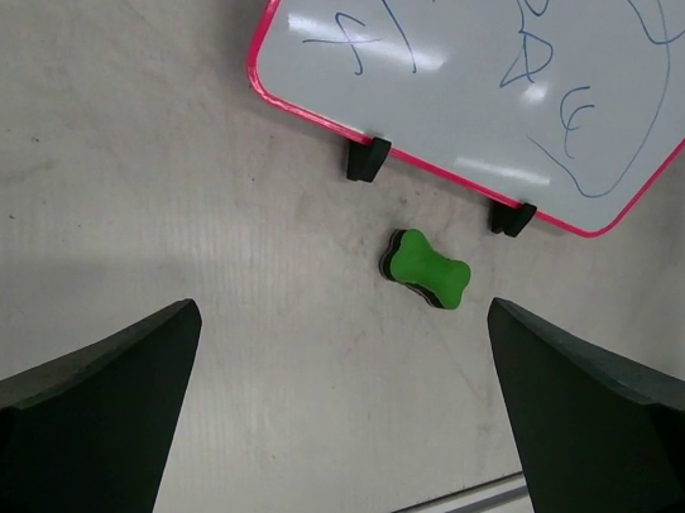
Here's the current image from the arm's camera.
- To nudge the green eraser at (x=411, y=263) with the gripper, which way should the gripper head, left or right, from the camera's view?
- right
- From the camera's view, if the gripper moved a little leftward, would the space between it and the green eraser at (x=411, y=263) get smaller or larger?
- larger
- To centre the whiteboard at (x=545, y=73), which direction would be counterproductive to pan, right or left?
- left
